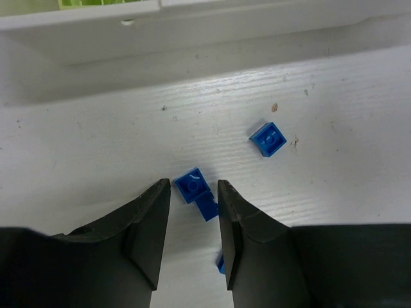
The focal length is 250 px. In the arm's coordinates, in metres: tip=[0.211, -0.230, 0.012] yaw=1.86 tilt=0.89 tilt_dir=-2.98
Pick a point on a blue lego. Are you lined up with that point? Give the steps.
Blue lego: pixel (190, 186)
Where the gripper would land if it went straight down: (197, 184)
Gap right in the image ≈ -0.003 m
Gap up in the image ≈ 0.000 m
Image right, in the arm's axes = (cos(yaw), sin(yaw)) = (cos(1.86), sin(1.86)) = (-0.285, 0.958)
Image up, in the arm's axes = (-sin(yaw), cos(yaw)) = (-0.958, -0.285)
Move = gap right × image right + gap up × image up = -0.003 × (-0.285, 0.958) + 0.000 × (-0.958, -0.285) = (0.001, -0.003) m
New position = tip + move = (0.211, -0.230) + (0.001, -0.003) = (0.212, -0.233) m
Distance to move = √(0.001² + (-0.003)²) = 0.003 m
Lined up (within 0.02 m)? 0.003 < 0.02, so yes
